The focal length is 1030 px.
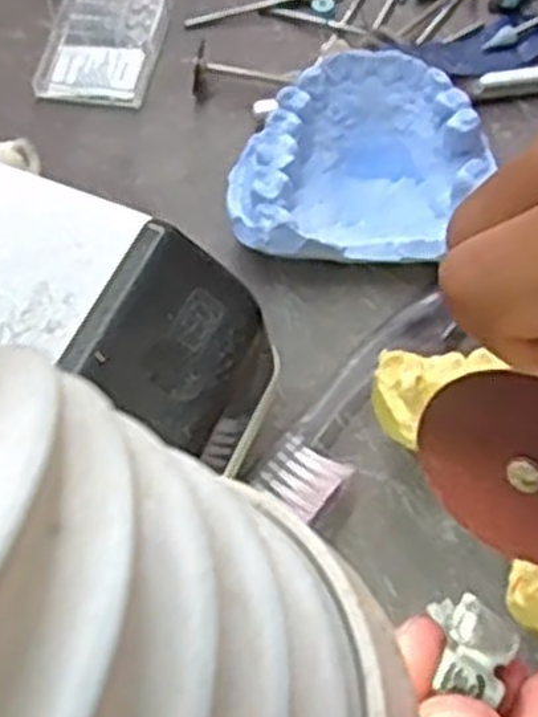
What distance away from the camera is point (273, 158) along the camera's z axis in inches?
10.33

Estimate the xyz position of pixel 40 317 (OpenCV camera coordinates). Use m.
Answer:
(-0.043, -0.008, 0.196)

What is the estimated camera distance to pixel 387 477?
0.813 feet

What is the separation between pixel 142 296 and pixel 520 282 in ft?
0.24

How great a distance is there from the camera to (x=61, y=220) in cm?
20.6

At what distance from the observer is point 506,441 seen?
0.14 m

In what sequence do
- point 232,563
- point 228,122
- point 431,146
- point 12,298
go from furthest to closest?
point 228,122 > point 431,146 > point 12,298 > point 232,563

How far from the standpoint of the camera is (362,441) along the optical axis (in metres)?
0.25

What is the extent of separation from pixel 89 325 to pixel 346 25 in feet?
0.53

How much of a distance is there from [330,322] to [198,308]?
0.07 meters

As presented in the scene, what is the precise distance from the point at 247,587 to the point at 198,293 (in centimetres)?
11.3

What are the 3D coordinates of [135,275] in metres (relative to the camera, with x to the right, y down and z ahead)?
(-0.026, -0.017, 0.199)

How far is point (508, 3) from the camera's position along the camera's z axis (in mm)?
310

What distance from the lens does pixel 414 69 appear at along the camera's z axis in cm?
27.1

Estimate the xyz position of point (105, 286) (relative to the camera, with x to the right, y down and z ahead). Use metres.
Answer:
(-0.032, -0.014, 0.198)

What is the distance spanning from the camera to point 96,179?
292 mm

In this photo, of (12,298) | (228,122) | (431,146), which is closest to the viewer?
(12,298)

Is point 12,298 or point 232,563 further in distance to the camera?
point 12,298

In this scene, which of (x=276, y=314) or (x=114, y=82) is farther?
(x=114, y=82)

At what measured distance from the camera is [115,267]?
0.20 metres

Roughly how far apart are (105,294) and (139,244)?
1.3 cm

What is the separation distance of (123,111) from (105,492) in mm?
241
